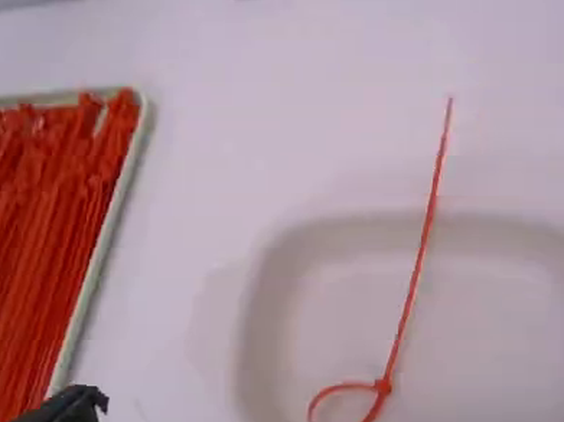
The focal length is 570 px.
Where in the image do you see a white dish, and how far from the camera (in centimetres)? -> (x=297, y=331), 32.8cm
